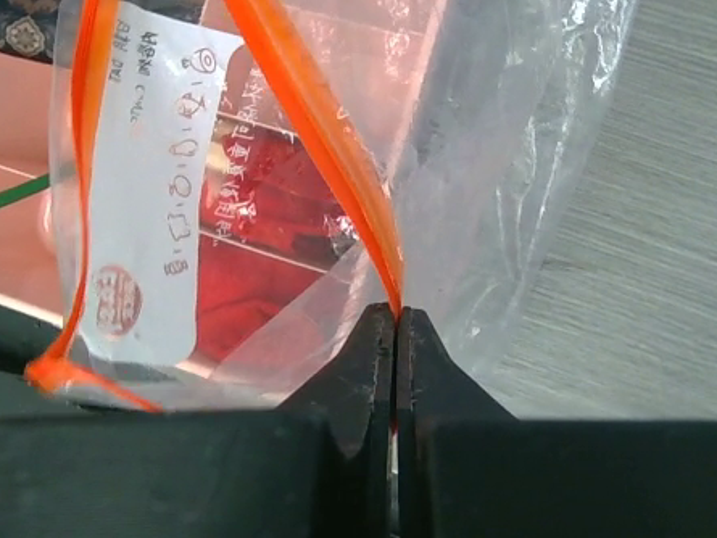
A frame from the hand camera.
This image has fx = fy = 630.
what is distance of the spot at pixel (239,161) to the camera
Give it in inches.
12.3 in
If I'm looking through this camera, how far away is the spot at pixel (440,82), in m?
0.329 m
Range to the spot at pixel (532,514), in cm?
3.2 cm
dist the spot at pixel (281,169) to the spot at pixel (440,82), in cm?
9.7 cm
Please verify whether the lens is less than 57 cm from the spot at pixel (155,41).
Yes
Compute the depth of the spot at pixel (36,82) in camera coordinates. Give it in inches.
14.7 in
